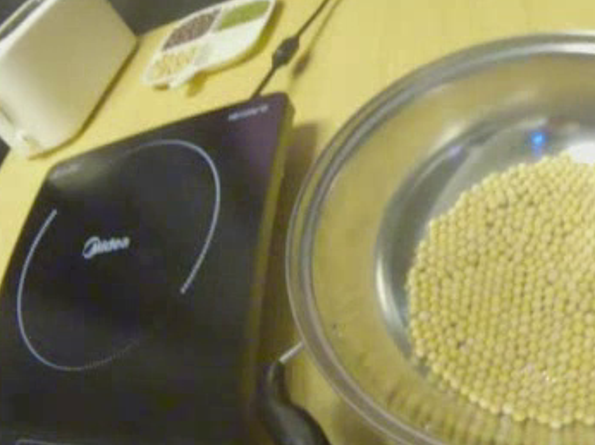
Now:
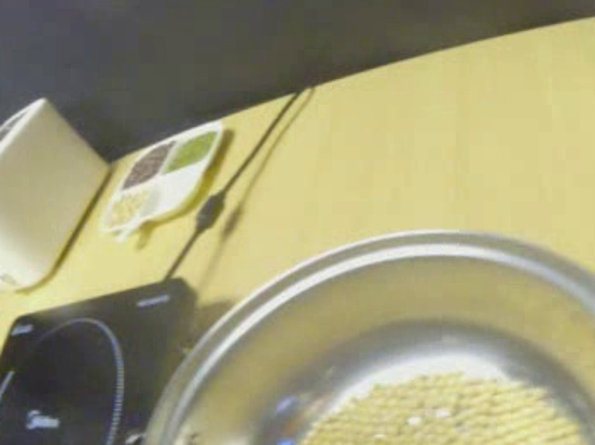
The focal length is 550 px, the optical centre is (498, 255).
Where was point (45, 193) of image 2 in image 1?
[77, 57]
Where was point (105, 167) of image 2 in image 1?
[135, 39]
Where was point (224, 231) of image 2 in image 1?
[296, 69]
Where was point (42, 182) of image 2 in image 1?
[75, 47]
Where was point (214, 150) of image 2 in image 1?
[268, 12]
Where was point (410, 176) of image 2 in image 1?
[484, 31]
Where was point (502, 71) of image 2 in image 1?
out of view
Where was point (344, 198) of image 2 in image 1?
[422, 47]
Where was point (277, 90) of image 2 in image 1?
out of view
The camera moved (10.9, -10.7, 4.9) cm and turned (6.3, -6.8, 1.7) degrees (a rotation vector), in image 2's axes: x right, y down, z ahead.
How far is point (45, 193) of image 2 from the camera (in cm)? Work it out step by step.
Match in image 1: (77, 57)
Lens distortion: too large to triangulate
Depth ≈ 48.8 cm
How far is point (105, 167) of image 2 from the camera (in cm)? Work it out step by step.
Match in image 1: (135, 39)
Lens distortion: too large to triangulate
Depth ≈ 59.7 cm
